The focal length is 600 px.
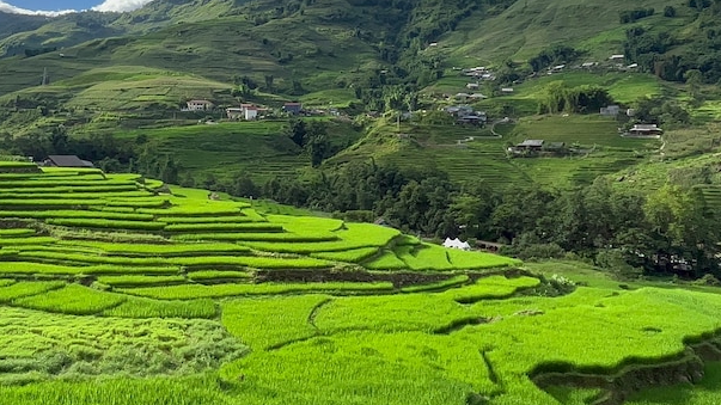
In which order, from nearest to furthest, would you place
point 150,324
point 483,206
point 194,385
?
1. point 194,385
2. point 150,324
3. point 483,206

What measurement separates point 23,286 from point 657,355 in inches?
1023

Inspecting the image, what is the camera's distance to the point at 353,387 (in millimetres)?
17190

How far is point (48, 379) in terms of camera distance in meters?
15.6

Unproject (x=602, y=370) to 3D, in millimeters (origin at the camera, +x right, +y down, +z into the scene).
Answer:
(7733, 5377, 21765)

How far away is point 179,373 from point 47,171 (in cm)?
4859

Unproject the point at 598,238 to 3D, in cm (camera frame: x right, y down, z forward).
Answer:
(2561, 353, 7093)

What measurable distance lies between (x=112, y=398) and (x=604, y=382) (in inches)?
646

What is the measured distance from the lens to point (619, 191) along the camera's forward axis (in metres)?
84.9

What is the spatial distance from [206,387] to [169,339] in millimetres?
7676

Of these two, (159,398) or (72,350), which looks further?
(72,350)

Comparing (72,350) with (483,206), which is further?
(483,206)

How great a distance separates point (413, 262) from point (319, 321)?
1734 cm

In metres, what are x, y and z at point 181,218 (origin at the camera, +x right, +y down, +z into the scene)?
(-13.84, 1.15, 45.27)

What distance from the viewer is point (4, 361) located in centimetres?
1693

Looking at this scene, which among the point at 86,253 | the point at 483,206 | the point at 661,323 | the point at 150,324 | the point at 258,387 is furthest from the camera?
the point at 483,206

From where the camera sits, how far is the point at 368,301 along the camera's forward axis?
29807 mm

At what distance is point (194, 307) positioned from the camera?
2623 centimetres

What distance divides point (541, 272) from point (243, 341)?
30236 mm

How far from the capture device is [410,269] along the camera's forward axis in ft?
129

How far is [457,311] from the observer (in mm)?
28933

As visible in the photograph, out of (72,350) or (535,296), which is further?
(535,296)

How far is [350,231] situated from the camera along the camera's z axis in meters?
49.2
